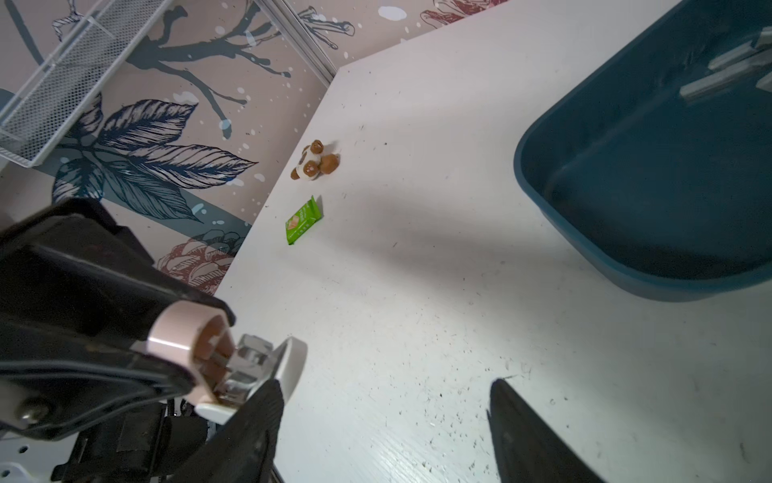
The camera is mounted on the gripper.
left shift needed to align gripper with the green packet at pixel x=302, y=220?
Yes
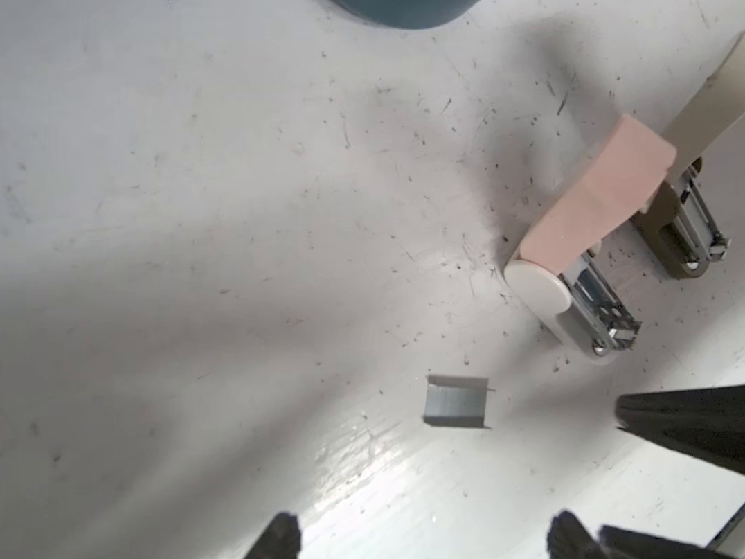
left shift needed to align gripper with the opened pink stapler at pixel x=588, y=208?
No
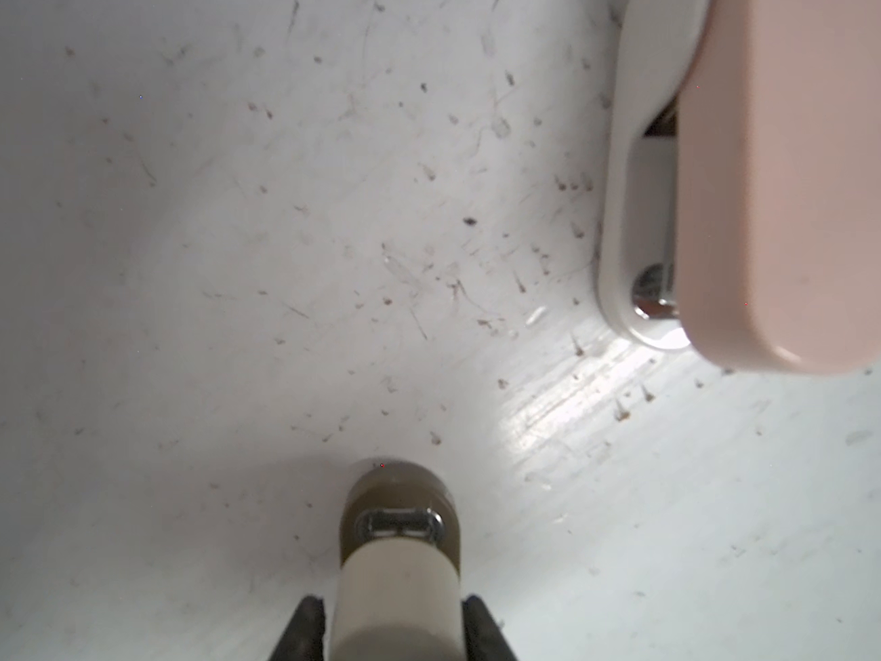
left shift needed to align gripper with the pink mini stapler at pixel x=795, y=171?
No
